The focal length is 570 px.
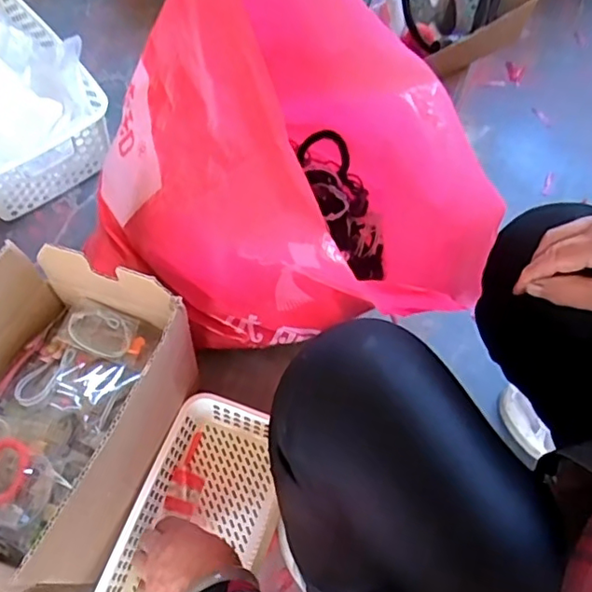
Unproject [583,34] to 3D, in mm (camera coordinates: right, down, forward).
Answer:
(554, -498, 1191)

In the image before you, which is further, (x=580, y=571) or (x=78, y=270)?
(x=78, y=270)

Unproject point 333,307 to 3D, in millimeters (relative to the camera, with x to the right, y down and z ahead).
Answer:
(37, 14, 588)

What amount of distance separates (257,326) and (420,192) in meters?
0.206

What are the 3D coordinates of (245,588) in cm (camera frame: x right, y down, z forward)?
(-4.0, 22.9, 42.1)

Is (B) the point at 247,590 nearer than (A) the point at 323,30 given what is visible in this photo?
Yes

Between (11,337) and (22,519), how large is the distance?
15.2 cm

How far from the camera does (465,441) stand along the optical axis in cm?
36.9

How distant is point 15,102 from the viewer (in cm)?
64.5

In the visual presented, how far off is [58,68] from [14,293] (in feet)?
1.214

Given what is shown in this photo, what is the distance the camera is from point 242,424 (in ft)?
1.932

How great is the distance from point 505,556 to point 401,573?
6.5cm

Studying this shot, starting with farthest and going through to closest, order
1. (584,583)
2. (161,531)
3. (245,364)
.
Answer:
(245,364) → (161,531) → (584,583)

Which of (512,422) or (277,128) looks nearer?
(277,128)

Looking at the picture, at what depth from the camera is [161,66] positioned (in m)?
0.531

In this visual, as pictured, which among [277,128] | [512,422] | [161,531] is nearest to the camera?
[277,128]

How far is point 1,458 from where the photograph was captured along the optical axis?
0.441 meters

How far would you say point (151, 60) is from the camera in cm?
54.6

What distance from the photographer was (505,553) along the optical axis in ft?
1.108

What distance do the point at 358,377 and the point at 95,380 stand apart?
229mm

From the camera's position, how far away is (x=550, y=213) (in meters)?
0.523

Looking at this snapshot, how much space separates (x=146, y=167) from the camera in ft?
1.814

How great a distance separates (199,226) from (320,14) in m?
0.202
